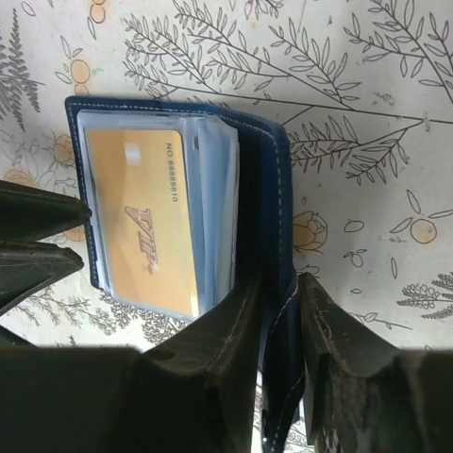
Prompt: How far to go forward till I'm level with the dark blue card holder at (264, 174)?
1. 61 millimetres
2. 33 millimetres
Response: 2.

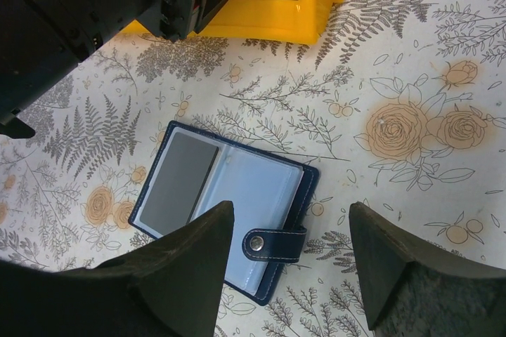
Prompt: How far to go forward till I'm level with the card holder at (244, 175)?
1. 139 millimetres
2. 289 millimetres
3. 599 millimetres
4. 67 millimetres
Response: 4.

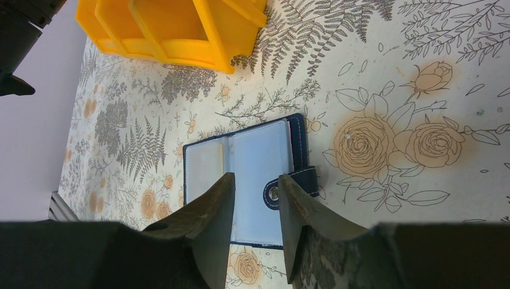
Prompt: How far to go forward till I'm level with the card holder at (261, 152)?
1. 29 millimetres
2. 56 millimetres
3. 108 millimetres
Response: 2.

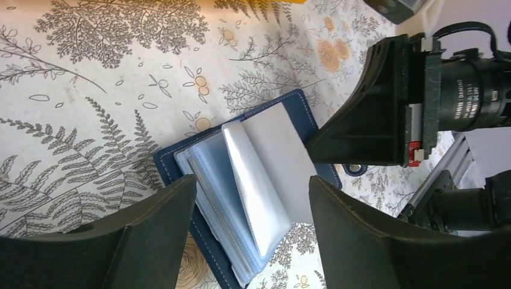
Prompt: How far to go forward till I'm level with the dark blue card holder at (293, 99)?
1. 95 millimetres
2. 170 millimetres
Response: 1.

